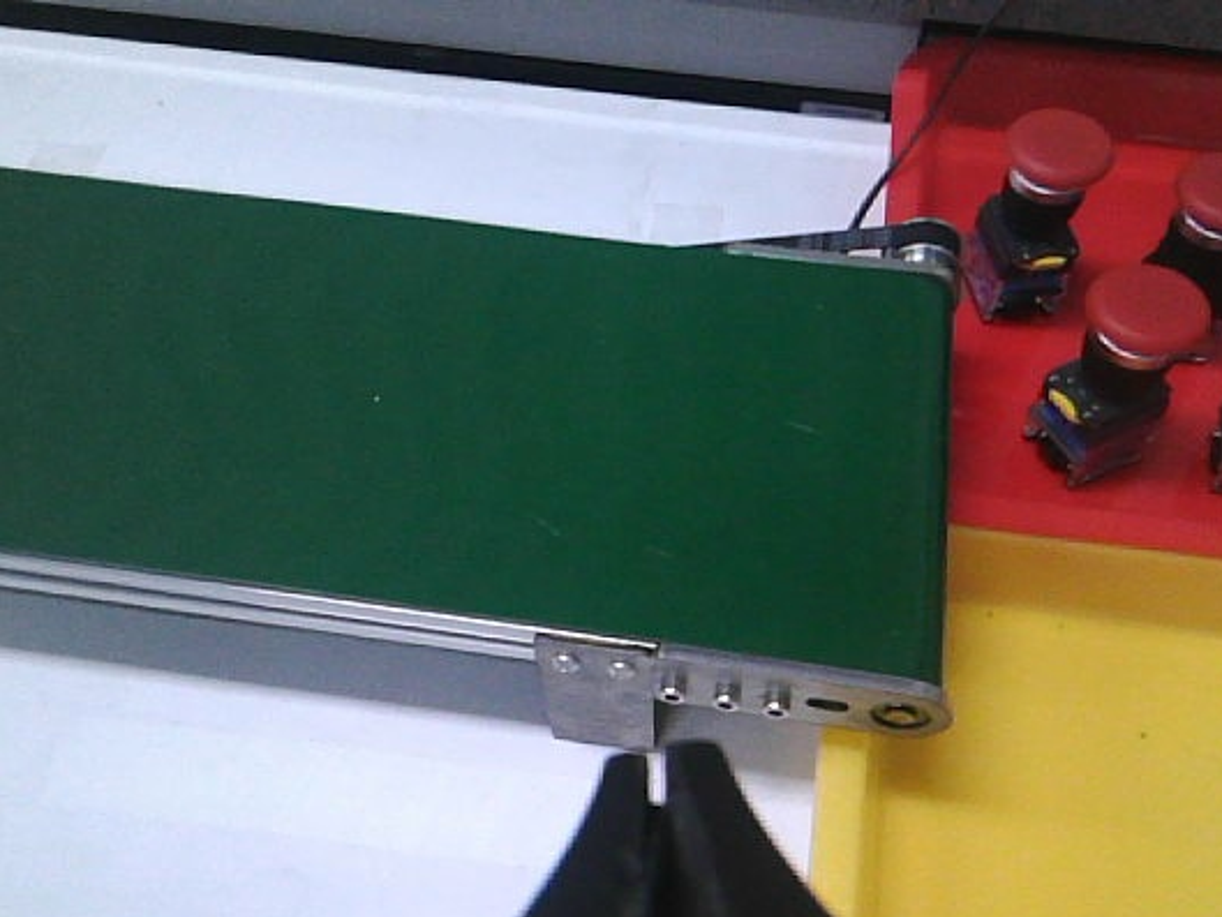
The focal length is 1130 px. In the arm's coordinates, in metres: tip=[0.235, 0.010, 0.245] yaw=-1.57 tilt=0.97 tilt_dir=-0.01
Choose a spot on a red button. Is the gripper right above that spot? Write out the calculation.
Red button: pixel (1059, 148)
Going straight down, the gripper lands: below the image
Gap right in the image ~ 0.139 m
Gap up in the image ~ 0.296 m
Image right, in the arm's axes = (cos(yaw), sin(yaw)) = (cos(-1.57), sin(-1.57)) = (0.001, -1.000)
Image up, in the arm's axes = (-sin(yaw), cos(yaw)) = (1.000, 0.001)
Move = gap right * image right + gap up * image up = 0.139 * (0.001, -1.000) + 0.296 * (1.000, 0.001) = (0.296, -0.139) m
Goal = tip + move = (0.235, 0.010) + (0.296, -0.139) = (0.531, -0.129) m
Distance to move = sqrt(0.296**2 + (-0.139)**2) = 0.327 m
Lined up (within 0.02 m)? 0.327 >= 0.02, so no
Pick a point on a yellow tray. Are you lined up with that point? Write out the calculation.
Yellow tray: pixel (1130, 876)
Going straight down, the gripper lands: below the image
Gap right in the image ~ 0.136 m
Gap up in the image ~ 0.069 m
Image right, in the arm's axes = (cos(yaw), sin(yaw)) = (cos(-1.57), sin(-1.57)) = (0.001, -1.000)
Image up, in the arm's axes = (-sin(yaw), cos(yaw)) = (1.000, 0.001)
Move = gap right * image right + gap up * image up = 0.136 * (0.001, -1.000) + 0.069 * (1.000, 0.001) = (0.069, -0.136) m
Goal = tip + move = (0.235, 0.010) + (0.069, -0.136) = (0.304, -0.126) m
Distance to move = sqrt(0.069**2 + (-0.136)**2) = 0.153 m
Lined up (within 0.02 m)? 0.153 >= 0.02, so no
